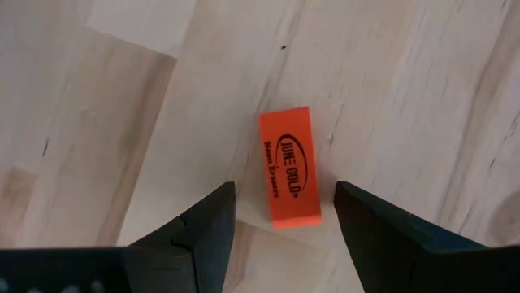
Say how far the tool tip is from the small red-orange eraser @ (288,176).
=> 0.6 in
